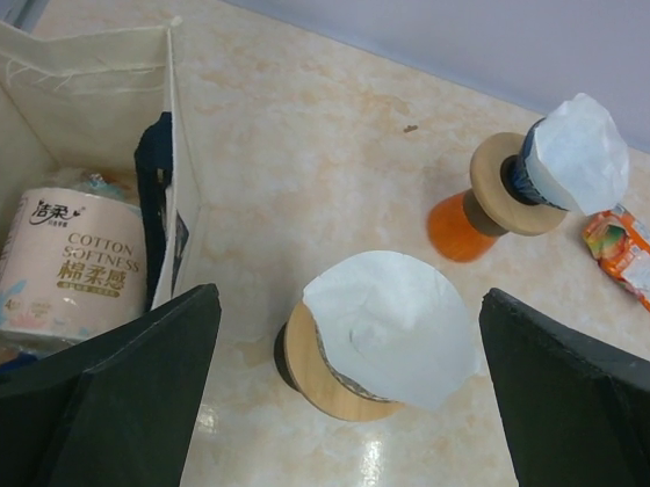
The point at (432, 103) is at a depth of 67.2 cm.
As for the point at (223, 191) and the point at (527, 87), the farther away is the point at (527, 87).
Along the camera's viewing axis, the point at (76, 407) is 7.6 cm out.
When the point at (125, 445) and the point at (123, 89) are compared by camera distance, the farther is the point at (123, 89).
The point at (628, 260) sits 63.3 cm from the camera.
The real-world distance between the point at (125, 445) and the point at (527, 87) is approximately 77.1 cm.
